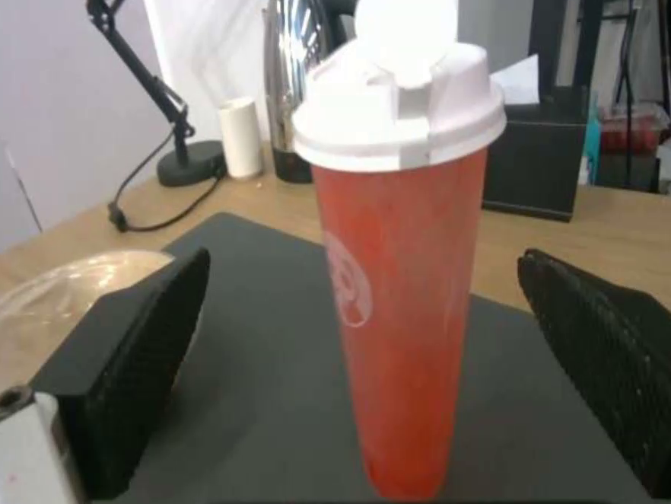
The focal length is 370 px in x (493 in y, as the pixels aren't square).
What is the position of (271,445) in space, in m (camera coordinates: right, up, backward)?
(-0.046, -0.105, -0.265)

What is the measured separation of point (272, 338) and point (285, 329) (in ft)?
0.048

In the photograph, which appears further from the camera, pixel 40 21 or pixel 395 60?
pixel 40 21

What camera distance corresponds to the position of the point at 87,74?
965 mm

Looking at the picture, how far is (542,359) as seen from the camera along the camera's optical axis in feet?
0.966

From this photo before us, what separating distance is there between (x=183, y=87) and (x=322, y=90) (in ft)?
3.286

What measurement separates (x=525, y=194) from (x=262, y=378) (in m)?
0.354

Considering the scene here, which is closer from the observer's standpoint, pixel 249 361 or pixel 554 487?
pixel 554 487

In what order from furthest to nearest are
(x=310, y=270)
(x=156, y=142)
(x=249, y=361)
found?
(x=156, y=142) → (x=310, y=270) → (x=249, y=361)

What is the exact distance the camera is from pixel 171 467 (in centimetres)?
26.1

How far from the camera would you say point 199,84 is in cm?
96.1

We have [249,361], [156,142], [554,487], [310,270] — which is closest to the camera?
[554,487]

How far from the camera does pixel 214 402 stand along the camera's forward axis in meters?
0.301

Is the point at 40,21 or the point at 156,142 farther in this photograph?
the point at 156,142

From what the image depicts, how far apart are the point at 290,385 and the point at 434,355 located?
0.541 ft

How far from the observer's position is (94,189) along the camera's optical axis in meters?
1.041

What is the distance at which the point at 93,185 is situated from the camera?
1.037 meters

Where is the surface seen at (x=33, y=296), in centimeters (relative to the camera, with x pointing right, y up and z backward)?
(-27.9, -3.1, -33.3)

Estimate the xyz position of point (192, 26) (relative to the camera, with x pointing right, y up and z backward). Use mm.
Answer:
(-349, 413, -898)

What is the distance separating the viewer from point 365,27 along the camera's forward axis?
121 millimetres

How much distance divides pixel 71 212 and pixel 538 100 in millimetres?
1136

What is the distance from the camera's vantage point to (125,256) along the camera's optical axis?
0.358 meters

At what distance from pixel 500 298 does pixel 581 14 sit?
92.1 cm
